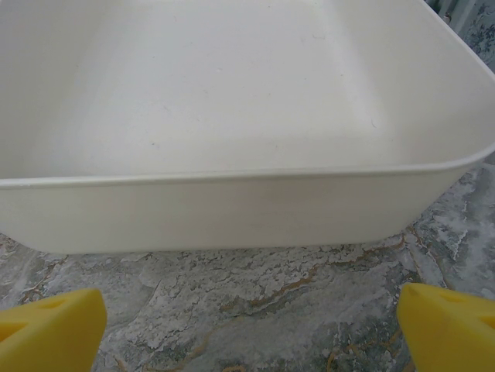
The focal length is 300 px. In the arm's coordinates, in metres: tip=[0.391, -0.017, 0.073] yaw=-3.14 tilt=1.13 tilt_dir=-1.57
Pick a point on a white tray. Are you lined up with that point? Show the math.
White tray: pixel (168, 124)
Where the gripper would land, going straight down: (252, 344)
Error right in the picture ≈ -0.059 m
Error up in the picture ≈ 0.145 m
Picture right, in the arm's axes = (cos(yaw), sin(yaw)) = (cos(-3.14), sin(-3.14)) = (-1.000, -0.002)
Picture up, in the arm's axes = (-sin(yaw), cos(yaw)) = (0.002, -1.000)
Move = error right × picture right + error up × picture up = -0.059 × (-1.000, -0.002) + 0.145 × (0.002, -1.000) = (0.059, -0.145) m
Goal = tip + move = (0.391, -0.017) + (0.059, -0.145) = (0.450, -0.162) m
Distance to move = √(0.059² + (-0.145)²) = 0.157 m
Lined up (within 0.02 m)? 0.157 ≥ 0.02, so no
